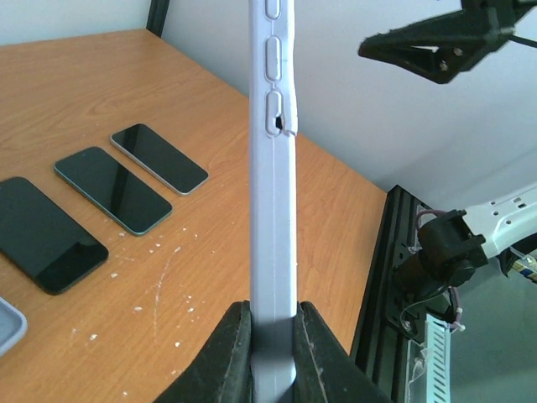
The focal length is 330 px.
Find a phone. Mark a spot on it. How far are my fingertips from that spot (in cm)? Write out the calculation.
Where the fingertips would meet: pixel (270, 322), depth: about 9.5 cm
Phone: pixel (114, 189), depth: about 42.5 cm
Ahead = object depth - fingertip depth = 42.5 - 9.5 = 33.0 cm
Right of the fingertips: about -19.8 cm
Down from the fingertips: about -5.2 cm
Total distance = sqrt(ahead^2 + right^2 + down^2) = sqrt(33.0^2 + (-19.8)^2 + (-5.2)^2) = 38.8 cm
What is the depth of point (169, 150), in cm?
52.0
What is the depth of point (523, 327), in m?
0.621
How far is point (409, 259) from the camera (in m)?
0.526
